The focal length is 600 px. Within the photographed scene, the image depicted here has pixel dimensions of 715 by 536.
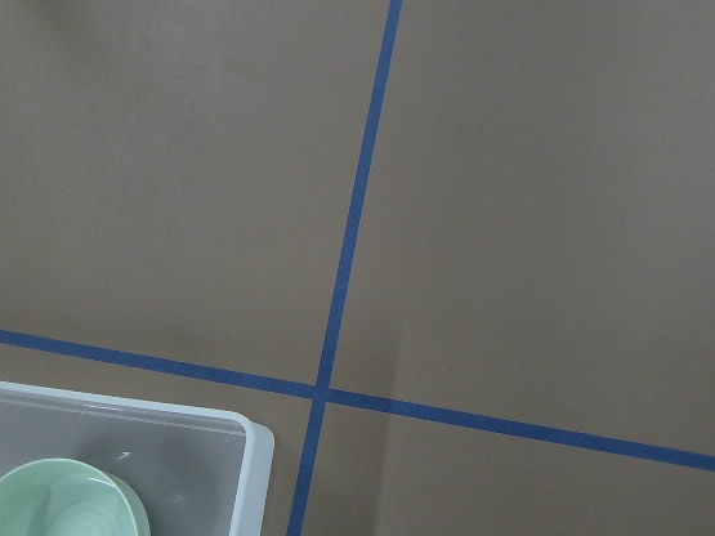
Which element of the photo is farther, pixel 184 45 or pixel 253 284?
pixel 184 45

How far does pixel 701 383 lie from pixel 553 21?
308 millimetres

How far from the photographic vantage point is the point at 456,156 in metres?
0.473

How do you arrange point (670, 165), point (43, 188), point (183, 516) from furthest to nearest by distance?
point (43, 188) → point (670, 165) → point (183, 516)

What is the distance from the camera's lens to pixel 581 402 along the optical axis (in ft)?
1.377

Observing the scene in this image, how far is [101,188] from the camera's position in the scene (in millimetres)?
488

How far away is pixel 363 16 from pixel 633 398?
371mm

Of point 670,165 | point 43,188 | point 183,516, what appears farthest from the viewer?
point 43,188

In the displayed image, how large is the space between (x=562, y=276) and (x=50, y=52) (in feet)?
1.527

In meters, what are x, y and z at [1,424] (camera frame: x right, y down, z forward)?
(-0.264, 0.116, 0.447)

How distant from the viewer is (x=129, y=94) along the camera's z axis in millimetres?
508

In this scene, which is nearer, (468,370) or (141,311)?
(468,370)

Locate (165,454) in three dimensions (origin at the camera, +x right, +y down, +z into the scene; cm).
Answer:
(-13.8, 13.4, 43.2)

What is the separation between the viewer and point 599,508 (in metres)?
0.401

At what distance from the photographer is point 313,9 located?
1.692ft

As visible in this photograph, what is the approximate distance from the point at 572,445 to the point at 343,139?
0.942 feet

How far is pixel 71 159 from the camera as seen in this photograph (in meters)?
0.497

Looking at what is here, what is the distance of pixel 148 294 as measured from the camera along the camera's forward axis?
463 mm

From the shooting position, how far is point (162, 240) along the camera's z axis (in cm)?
47.3

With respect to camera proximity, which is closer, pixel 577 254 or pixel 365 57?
pixel 577 254

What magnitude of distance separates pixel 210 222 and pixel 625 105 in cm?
34.1

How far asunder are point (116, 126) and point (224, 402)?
24.6 cm

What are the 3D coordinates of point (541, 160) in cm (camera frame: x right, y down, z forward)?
(14.4, -8.4, 46.7)
